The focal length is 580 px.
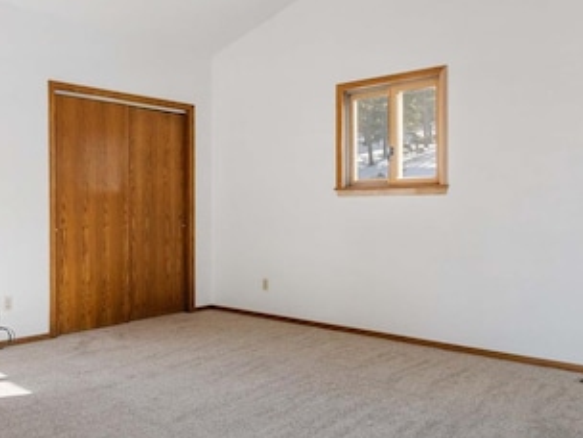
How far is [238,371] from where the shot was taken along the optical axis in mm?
3688

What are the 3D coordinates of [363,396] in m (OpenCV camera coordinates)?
(0.37, 0.96, 3.27)

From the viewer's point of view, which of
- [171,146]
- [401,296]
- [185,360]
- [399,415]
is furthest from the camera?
[171,146]

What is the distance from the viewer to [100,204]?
4924mm

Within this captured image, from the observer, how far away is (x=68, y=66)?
454cm

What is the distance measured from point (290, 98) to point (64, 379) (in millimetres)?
3083

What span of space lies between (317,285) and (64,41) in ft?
9.63

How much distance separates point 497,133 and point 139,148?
9.82 ft

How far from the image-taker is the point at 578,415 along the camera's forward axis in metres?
3.08

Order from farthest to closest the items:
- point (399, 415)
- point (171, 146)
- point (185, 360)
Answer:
1. point (171, 146)
2. point (185, 360)
3. point (399, 415)

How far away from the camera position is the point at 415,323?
4580mm

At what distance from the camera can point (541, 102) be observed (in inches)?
158

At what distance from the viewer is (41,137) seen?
4.37m

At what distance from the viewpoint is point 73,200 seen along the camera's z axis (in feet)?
15.4

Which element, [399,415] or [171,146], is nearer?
[399,415]

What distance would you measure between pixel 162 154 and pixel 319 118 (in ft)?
5.05

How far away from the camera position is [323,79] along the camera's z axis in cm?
506

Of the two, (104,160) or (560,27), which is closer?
(560,27)

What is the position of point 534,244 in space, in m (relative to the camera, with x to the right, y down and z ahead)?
(1.57, 0.17, 4.07)

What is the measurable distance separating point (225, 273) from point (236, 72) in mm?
1999

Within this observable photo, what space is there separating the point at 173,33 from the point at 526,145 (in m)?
3.10

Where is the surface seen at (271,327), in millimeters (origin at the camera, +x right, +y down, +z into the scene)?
(-198, 930, 5057)
